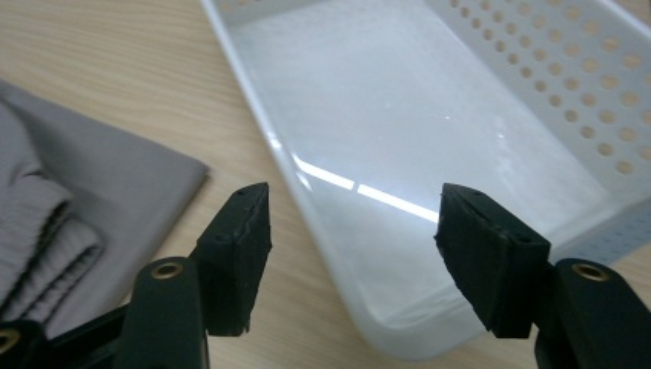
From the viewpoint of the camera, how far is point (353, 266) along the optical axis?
199 millimetres

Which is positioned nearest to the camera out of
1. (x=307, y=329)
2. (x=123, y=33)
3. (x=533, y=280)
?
(x=533, y=280)

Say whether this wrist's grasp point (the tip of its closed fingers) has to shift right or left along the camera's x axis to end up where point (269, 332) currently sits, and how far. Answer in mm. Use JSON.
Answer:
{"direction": "left", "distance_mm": 39}

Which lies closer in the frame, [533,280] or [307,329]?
[533,280]

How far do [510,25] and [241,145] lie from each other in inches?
8.37

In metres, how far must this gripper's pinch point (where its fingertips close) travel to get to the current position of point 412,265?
0.105

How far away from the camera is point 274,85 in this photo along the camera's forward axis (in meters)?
0.261

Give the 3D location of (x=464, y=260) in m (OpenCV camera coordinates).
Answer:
(0.036, 0.019, 0.086)

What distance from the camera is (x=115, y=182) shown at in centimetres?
21.7

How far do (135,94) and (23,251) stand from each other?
14.0 cm

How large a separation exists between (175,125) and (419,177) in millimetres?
182

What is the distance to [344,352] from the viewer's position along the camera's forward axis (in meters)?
0.179

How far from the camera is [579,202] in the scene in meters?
0.218

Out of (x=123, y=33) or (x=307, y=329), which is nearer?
(x=307, y=329)

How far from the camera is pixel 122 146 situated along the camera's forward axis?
23.0 centimetres

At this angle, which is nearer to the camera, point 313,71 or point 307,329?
point 307,329

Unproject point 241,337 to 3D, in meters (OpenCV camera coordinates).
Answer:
(-0.045, 0.083, 0.183)

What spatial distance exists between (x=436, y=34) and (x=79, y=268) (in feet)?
1.024

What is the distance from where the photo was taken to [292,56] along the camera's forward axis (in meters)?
0.274

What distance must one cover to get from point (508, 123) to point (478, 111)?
0.077 feet

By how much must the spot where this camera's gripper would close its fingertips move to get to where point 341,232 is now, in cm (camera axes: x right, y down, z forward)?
(0.2, 2.1, 9.6)

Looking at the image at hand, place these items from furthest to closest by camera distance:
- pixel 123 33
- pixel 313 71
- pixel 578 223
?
pixel 123 33 → pixel 313 71 → pixel 578 223

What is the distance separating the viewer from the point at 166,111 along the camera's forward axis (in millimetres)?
255

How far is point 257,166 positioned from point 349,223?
76mm

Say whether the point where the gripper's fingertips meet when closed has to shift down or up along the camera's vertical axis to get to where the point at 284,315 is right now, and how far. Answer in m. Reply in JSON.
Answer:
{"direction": "down", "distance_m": 0.066}

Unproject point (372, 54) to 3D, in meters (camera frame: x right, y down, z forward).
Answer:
(0.040, -0.108, 0.276)

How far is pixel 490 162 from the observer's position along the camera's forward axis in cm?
23.1
